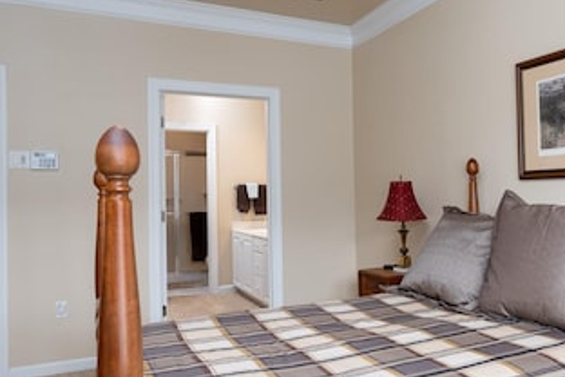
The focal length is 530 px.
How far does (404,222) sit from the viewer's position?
3.49 metres

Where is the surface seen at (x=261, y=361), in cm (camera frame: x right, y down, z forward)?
(-5, 52, 165)

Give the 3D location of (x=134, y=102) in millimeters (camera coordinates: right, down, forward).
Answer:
(-1045, -635, 4125)

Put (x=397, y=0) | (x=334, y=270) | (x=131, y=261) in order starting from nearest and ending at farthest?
(x=131, y=261)
(x=397, y=0)
(x=334, y=270)

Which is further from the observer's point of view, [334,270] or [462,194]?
[334,270]

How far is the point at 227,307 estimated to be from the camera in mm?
5892

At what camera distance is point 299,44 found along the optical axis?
4480mm

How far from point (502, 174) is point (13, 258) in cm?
321

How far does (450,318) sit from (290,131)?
2.67 m

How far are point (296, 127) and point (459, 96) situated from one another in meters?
1.65

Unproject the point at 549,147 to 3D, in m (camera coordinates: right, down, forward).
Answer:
(1.33, -0.20, 2.45)

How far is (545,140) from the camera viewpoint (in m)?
2.47

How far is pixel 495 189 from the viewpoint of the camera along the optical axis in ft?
9.32

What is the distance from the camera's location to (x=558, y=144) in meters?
2.40

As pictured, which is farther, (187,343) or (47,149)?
(47,149)

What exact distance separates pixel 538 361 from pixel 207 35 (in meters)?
3.55

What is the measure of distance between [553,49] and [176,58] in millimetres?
2779

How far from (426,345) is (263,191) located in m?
5.11

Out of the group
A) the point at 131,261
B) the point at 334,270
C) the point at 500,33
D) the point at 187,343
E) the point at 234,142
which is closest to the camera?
the point at 131,261

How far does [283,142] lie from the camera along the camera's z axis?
445 cm

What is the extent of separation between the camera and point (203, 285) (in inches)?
285

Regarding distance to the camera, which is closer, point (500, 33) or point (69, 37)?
point (500, 33)

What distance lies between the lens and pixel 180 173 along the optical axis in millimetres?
7603
